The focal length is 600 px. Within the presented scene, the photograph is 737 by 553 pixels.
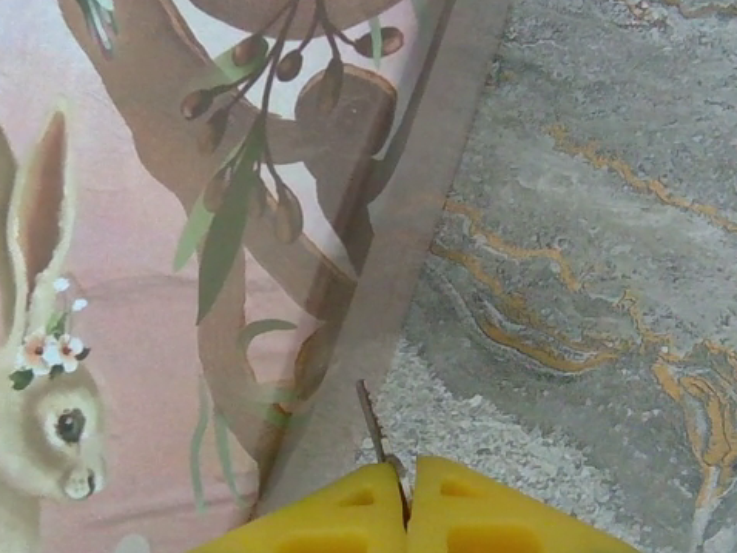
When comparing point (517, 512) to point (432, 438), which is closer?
point (517, 512)

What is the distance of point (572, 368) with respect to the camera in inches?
5.88

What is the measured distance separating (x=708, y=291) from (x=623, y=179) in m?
0.034

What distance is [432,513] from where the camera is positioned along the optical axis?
7.3 centimetres

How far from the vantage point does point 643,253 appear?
0.481 ft

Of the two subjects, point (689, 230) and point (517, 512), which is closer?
point (517, 512)

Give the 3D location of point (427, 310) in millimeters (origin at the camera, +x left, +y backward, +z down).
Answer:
(-16, -158, 9)

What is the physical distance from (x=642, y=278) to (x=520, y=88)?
0.058 meters

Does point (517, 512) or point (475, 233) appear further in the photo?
point (475, 233)

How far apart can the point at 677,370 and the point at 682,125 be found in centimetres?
6.1

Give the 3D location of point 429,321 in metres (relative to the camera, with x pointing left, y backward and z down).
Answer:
(-0.016, -0.158, 0.012)

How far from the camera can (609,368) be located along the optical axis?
5.80 inches

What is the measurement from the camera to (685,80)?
146 millimetres

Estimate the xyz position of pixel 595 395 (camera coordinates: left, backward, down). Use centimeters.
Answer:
(-5.7, -14.8, 3.0)

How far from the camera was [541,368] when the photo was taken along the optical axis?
0.151 m

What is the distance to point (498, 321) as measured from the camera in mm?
154

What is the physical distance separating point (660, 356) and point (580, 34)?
85 millimetres

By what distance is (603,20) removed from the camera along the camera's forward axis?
15.2cm

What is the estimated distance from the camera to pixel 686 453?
0.466ft

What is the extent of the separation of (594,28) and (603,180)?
4.0cm

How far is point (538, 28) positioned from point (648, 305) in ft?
0.254
